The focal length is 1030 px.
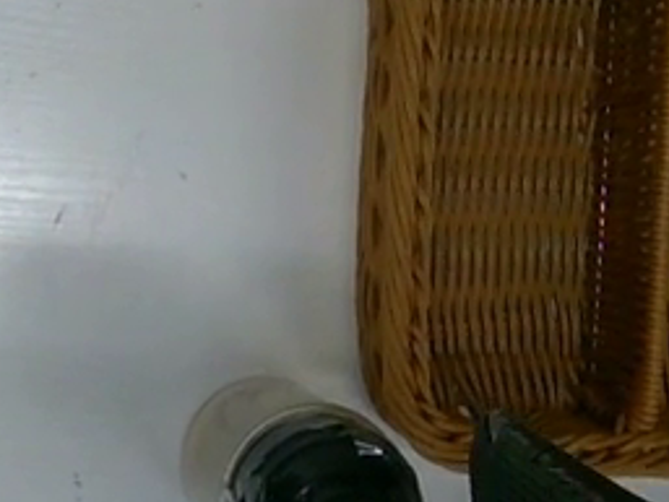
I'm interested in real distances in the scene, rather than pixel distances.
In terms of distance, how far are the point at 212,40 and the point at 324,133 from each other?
57 millimetres

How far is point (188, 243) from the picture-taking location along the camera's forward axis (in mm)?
396

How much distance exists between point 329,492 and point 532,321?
17.2cm

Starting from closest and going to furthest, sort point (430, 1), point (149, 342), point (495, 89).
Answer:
point (430, 1), point (149, 342), point (495, 89)

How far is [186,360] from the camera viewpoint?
395 millimetres

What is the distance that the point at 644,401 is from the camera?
1.271 ft

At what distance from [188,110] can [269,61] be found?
0.038 m

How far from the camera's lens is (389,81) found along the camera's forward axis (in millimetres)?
393

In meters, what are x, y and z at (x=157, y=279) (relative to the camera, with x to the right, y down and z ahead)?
(-0.069, 0.011, 0.392)

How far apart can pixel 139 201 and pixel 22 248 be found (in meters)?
0.048

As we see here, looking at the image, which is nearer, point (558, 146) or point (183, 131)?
point (183, 131)

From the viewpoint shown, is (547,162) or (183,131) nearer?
(183,131)

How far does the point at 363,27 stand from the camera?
418mm

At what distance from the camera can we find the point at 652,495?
457mm

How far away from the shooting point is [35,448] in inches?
14.85

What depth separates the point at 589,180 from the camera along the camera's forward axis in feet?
1.441

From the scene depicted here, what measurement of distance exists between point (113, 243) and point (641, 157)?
0.204m

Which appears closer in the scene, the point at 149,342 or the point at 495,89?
the point at 149,342

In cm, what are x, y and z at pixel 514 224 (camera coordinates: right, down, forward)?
(7.2, -1.0, 43.0)

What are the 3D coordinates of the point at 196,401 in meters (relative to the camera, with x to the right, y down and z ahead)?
(-0.055, 0.059, 0.397)

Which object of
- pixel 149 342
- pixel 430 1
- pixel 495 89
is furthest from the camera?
pixel 495 89

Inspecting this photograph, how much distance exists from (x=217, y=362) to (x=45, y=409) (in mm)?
69

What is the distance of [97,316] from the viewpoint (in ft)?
1.263
